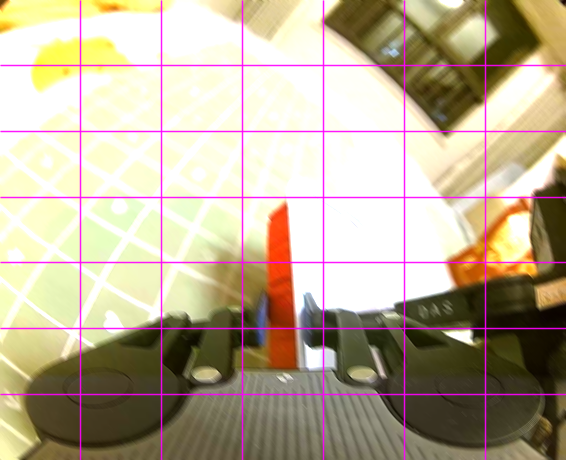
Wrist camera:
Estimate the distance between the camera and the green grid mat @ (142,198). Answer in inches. 8.9 inches or so.
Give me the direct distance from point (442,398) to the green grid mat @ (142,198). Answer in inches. It comes to 10.3 inches.
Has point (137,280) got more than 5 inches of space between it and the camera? Yep.
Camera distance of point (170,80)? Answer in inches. That's 14.6 inches.
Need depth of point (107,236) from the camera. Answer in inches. That's 7.3 inches.
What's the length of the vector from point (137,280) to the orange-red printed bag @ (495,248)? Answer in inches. The distance is about 33.5 inches.
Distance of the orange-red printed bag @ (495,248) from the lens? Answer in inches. Looks like 23.6 inches.
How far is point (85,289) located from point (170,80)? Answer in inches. Around 14.9 inches, point to point.
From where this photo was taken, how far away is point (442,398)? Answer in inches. Roughly 1.8 inches.
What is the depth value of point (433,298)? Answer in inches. The depth is 4.8 inches.
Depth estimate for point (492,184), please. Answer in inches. Point (492,184) sits about 64.0 inches away.
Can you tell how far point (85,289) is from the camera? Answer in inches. It's 6.0 inches away.
